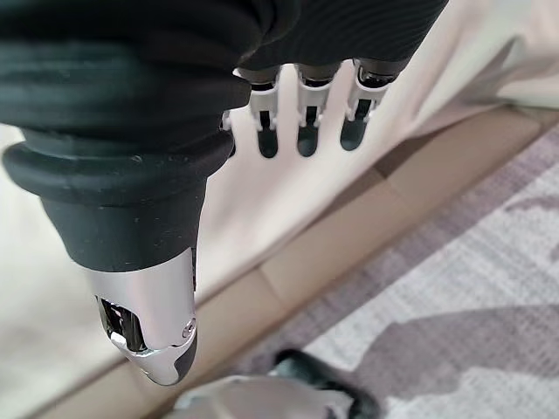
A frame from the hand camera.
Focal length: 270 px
**between pixel [456, 376] and pixel [453, 155] which is further from camera**
Pixel [456, 376] is further away.

**between pixel [382, 300] and pixel [271, 94] which is further from camera**
Pixel [382, 300] is further away.

**between pixel [389, 353] and pixel [497, 22] which is further from camera**
Pixel [389, 353] is further away.

